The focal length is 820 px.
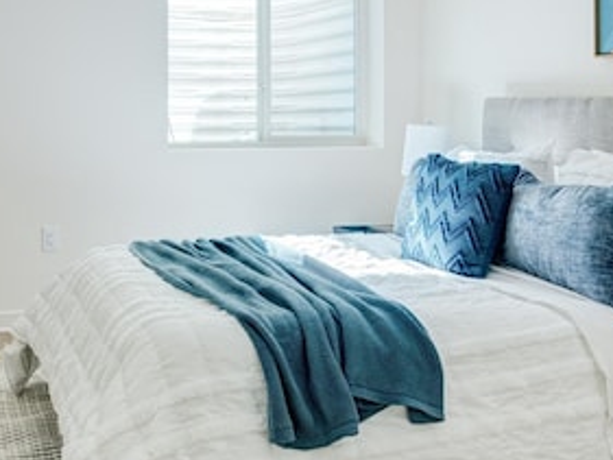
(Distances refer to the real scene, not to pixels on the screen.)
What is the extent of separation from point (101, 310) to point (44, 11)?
7.47 ft

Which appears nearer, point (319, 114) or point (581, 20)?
point (581, 20)

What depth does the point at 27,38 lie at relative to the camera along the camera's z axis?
4.06m

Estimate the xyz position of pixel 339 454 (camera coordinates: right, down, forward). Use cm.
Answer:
(7, 54, 214)

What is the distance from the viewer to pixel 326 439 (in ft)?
6.88

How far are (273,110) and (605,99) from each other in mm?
1992

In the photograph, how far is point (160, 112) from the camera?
14.5 ft

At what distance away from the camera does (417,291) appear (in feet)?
8.89

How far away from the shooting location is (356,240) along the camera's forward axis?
3616 mm

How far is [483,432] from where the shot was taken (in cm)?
232

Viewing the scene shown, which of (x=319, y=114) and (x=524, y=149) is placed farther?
(x=319, y=114)

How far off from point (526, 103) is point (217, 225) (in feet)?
5.73

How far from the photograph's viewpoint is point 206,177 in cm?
455

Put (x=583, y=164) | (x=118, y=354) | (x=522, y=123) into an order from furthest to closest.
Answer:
1. (x=522, y=123)
2. (x=583, y=164)
3. (x=118, y=354)

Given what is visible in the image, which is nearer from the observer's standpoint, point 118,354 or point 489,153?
point 118,354

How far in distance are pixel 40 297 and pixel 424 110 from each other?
274 centimetres

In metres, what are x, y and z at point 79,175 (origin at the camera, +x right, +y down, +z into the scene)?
(-1.21, -0.28, 4.27)

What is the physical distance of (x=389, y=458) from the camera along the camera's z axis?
220cm

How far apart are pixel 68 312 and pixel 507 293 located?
1.41 metres

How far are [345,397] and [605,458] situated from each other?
0.78 metres

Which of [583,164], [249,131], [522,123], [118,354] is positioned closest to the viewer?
[118,354]

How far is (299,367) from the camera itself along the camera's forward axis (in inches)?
84.6

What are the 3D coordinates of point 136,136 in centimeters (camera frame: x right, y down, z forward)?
(-92, -51, 437)
